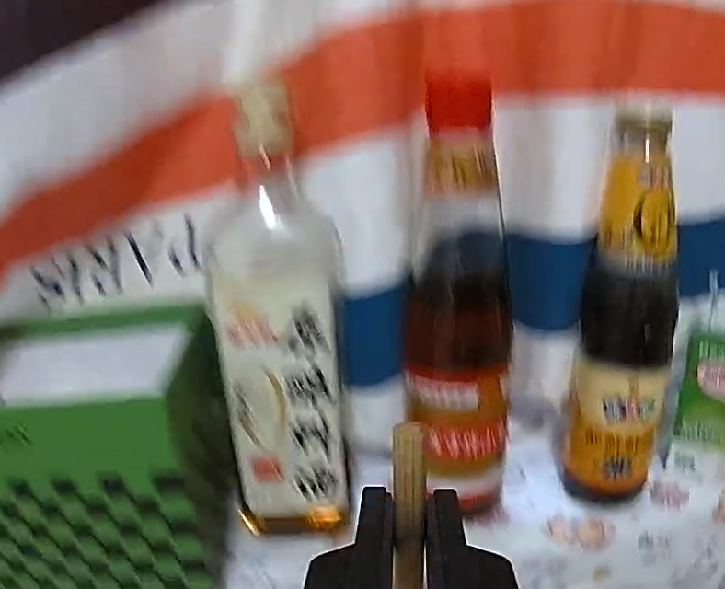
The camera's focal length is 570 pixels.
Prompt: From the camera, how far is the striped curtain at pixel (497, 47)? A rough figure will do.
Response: From the viewpoint of this photo, the striped curtain at pixel (497, 47) is 0.29m away.

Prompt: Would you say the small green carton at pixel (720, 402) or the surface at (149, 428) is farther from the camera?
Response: As for the small green carton at pixel (720, 402) and the surface at (149, 428), the farther away is the small green carton at pixel (720, 402).

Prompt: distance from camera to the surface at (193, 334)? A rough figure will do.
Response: The camera sees the surface at (193, 334) at a depth of 0.29m.

